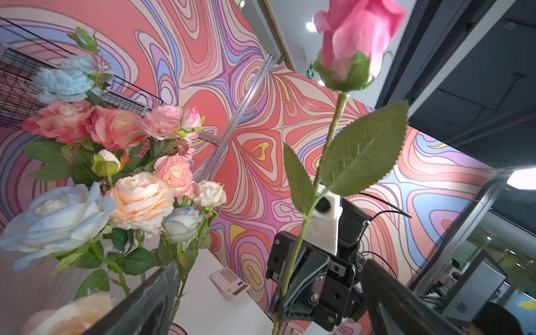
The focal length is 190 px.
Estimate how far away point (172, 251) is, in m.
0.32
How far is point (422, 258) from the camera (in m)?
0.69
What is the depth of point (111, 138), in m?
0.28
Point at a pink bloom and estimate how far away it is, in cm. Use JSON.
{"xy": [60, 121], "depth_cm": 27.1}
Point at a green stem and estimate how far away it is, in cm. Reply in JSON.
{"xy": [300, 240], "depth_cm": 16.7}
